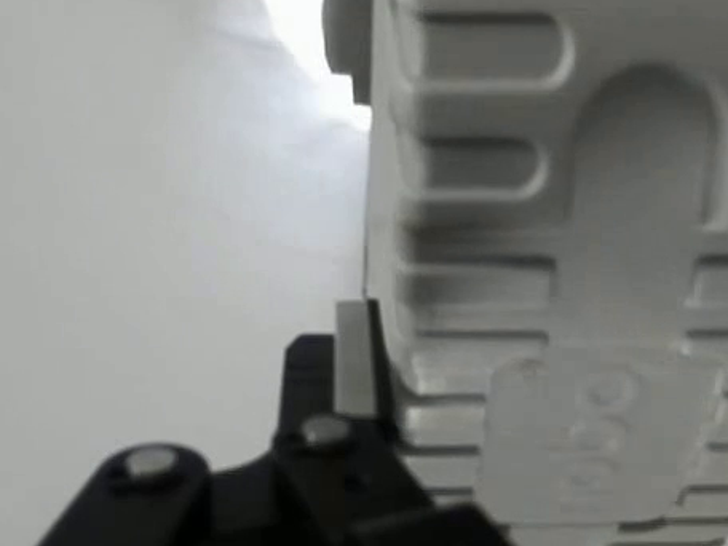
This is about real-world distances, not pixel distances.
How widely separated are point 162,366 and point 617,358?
13.6 cm

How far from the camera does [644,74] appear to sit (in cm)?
12.8

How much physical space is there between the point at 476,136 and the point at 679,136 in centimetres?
2.3

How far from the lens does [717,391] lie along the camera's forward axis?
15.2 cm

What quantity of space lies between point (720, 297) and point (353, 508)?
5.7 cm

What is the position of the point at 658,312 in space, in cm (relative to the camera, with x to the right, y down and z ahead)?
(3.6, 0.5, 14.4)

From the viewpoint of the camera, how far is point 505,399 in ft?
0.495

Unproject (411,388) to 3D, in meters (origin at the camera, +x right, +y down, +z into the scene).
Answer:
(0.006, 0.015, 0.150)

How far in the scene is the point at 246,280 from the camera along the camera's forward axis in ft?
0.780

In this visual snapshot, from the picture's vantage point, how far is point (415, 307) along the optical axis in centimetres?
14.2

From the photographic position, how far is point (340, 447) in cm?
12.9

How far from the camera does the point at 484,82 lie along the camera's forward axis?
0.417ft

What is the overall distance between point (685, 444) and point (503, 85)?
60 mm

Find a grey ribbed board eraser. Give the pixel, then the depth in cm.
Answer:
(642, 185), 13.5 cm

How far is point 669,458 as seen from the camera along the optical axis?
0.522ft
